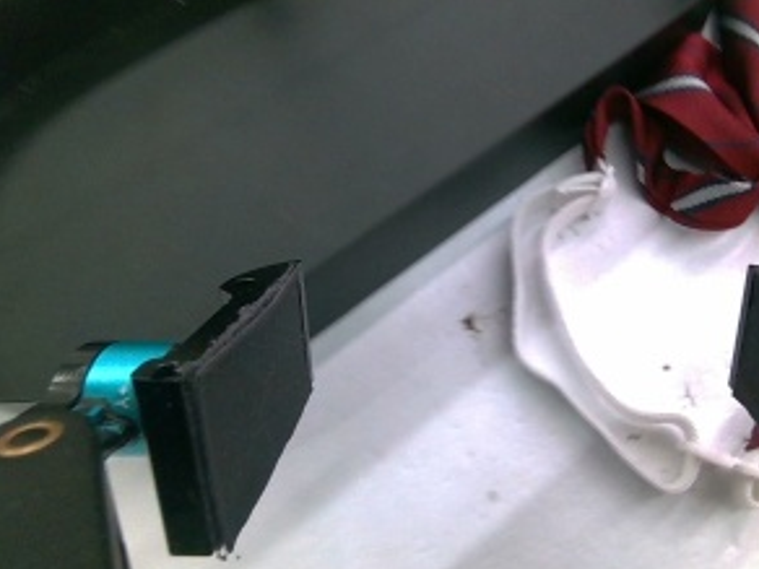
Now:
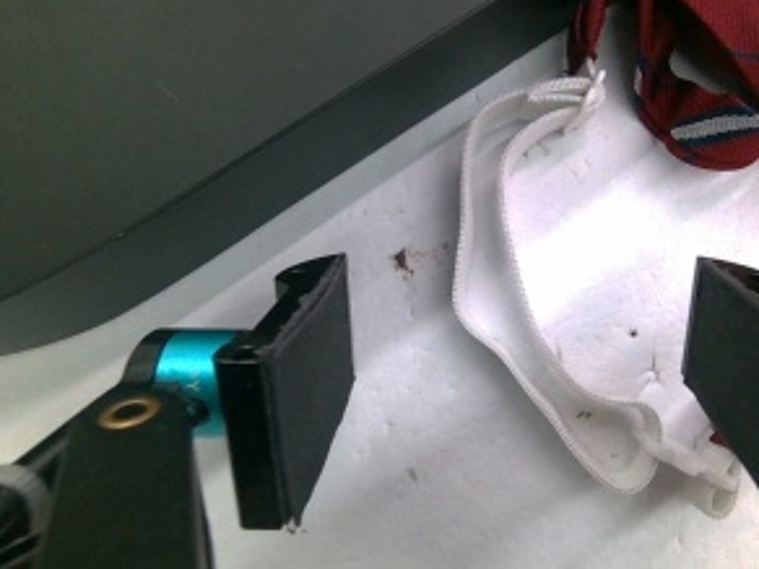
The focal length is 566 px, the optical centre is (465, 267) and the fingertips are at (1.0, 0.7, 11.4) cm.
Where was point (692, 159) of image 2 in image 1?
[693, 224]
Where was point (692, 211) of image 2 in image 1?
[702, 267]
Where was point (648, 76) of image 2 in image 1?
[649, 169]
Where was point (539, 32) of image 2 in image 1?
[559, 147]
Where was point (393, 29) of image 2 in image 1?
[448, 157]
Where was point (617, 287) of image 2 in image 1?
[650, 331]
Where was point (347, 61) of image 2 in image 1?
[415, 182]
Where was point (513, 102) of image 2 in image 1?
[546, 196]
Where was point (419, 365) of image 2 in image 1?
[490, 404]
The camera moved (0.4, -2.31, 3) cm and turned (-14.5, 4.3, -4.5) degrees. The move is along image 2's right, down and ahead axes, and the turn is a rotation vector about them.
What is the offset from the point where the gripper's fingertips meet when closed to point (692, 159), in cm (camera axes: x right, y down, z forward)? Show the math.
Match in image 1: (693, 224)
Lens distortion: small
Corrected for the turn = (693, 224) rotated by (14.5, -4.3, 4.5) degrees = (663, 95)
Shift in y = 95 − 159 = -64 px
Pixels from centre = 95 − 267 = -172 px
Depth = (focal length × move down − pixels from centre × move ahead) / shift = (566 × (-2.31) − (-172) × 3) / (-64) = (-1307.46 − (-516)) / (-64) = -791.46 / (-64) = 12.4 cm
Right of the camera = (x − centre x) × depth / focal length = (692 − 465) × 12.4 / 566 = 5.0 cm
Down from the camera = (y − centre y) × depth / focal length = (159 − 267) × 12.4 / 566 = -2.4 cm
Offset = (right, down, depth) − fingertips = (5.0, -2.4, 12.4) − (1.0, 0.7, 11.4) = (4.0, -3.1, 1.0) cm
Would closing now pinch that exact spot? no
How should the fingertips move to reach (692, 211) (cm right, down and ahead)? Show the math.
Match in image 1: (702, 267)
Lens distortion: small
Corrected for the turn = (702, 267) rotated by (14.5, -4.3, 4.5) degrees = (664, 140)
Shift in y = 140 − 211 = -71 px
Pixels from centre = 140 − 267 = -127 px
Depth = (focal length × move down − pixels from centre × move ahead) / shift = (566 × (-2.31) − (-127) × 3) / (-71) = (-1307.46 − (-381)) / (-71) = -926.46 / (-71) = 13.0 cm
Right of the camera = (x − centre x) × depth / focal length = (692 − 465) × 13.0 / 566 = 5.2 cm
Down from the camera = (y − centre y) × depth / focal length = (211 − 267) × 13.0 / 566 = -1.3 cm
Offset = (right, down, depth) − fingertips = (5.2, -1.3, 13.0) − (1.0, 0.7, 11.4) = (4.2, -2.0, 1.6) cm
Would closing now pinch that exact spot? no
